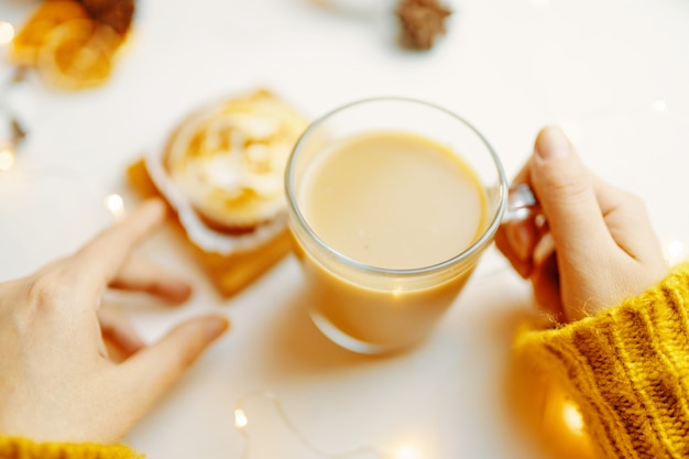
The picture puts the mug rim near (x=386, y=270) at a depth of 0.338 metres.
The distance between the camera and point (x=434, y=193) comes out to 0.379 metres.
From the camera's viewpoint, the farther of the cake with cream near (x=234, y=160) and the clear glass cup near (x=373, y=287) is the cake with cream.
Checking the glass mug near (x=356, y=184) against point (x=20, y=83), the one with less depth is the glass mug near (x=356, y=184).
